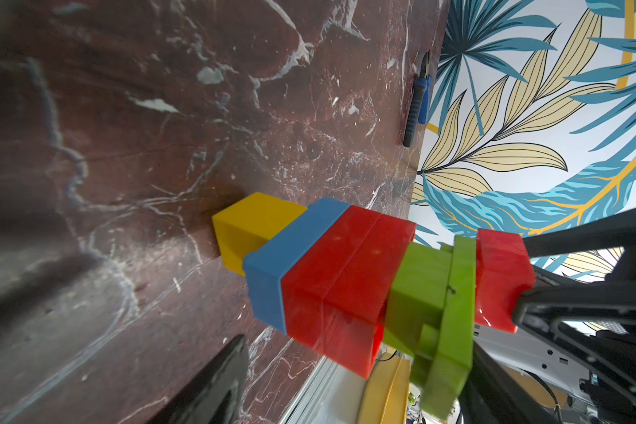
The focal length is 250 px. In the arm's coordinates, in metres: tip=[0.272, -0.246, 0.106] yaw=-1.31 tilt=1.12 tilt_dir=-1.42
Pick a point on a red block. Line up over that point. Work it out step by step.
Red block: at (504, 268)
Going straight down, the gripper lands at: (346, 341)
Offset right in the image ≈ 0.047 m
Offset up in the image ≈ 0.016 m
Image right, in the arm's axes = (cos(yaw), sin(yaw)) = (cos(-1.31), sin(-1.31)) = (0.258, -0.966)
Image up, in the arm's axes = (-sin(yaw), cos(yaw)) = (0.966, 0.258)
Move = offset right × image right + offset up × image up = 0.047 × (0.258, -0.966) + 0.016 × (0.966, 0.258) = (0.028, -0.041) m
Target = tip + move = (0.272, -0.246) + (0.028, -0.041) = (0.300, -0.287) m
Distance to move = √(0.028² + (-0.041)²) = 0.050 m
Lined up before the move (within 0.02 m)? 0.050 ≥ 0.02, so no
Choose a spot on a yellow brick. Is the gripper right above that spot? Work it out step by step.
Yellow brick: at (258, 216)
Going straight down, the gripper lands at: (346, 341)
Offset right in the image ≈ 0.027 m, ignoring height (the point only appears left of the landing spot because of the viewpoint)
Offset up in the image ≈ 0.019 m
Image right, in the arm's axes = (cos(yaw), sin(yaw)) = (cos(-1.31), sin(-1.31)) = (0.258, -0.966)
Image up, in the arm's axes = (-sin(yaw), cos(yaw)) = (0.966, 0.258)
Move = offset right × image right + offset up × image up = 0.027 × (0.258, -0.966) + 0.019 × (0.966, 0.258) = (0.025, -0.021) m
Target = tip + move = (0.272, -0.246) + (0.025, -0.021) = (0.297, -0.267) m
Distance to move = √(0.025² + (-0.021)²) = 0.033 m
Lined up (within 0.02 m)? 0.033 ≥ 0.02, so no
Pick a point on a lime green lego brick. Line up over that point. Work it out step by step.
Lime green lego brick: at (419, 288)
Going straight down, the gripper lands at: (346, 341)
Offset right in the image ≈ 0.018 m
Offset up in the image ≈ 0.020 m
Image right, in the arm's axes = (cos(yaw), sin(yaw)) = (cos(-1.31), sin(-1.31)) = (0.258, -0.966)
Image up, in the arm's axes = (-sin(yaw), cos(yaw)) = (0.966, 0.258)
Move = offset right × image right + offset up × image up = 0.018 × (0.258, -0.966) + 0.020 × (0.966, 0.258) = (0.024, -0.012) m
Target = tip + move = (0.272, -0.246) + (0.024, -0.012) = (0.296, -0.258) m
Distance to move = √(0.024² + (-0.012)²) = 0.027 m
Lined up before the move (within 0.02 m)? 0.027 ≥ 0.02, so no
